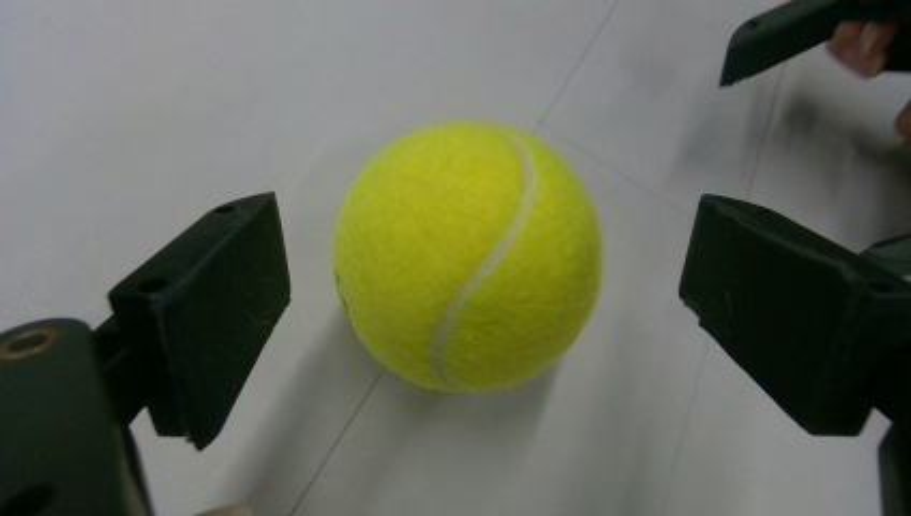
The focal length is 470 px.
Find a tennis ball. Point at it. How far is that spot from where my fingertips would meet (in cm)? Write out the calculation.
Where the fingertips would meet: at (476, 238), depth ≈ 10.8 cm
Tennis ball: at (467, 252), depth ≈ 8.9 cm
Forward = object depth − fingertip depth = 8.9 − 10.8 = -1.9 cm
Right of the fingertips ≈ -0.2 cm
Down from the fingertips ≈ 0.4 cm
Distance = √(forward² + right² + down²) = √((-1.9)² + (-0.2)² + 0.4²) = 2.0 cm
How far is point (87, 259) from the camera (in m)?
0.130
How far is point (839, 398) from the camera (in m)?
0.065
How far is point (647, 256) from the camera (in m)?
0.175
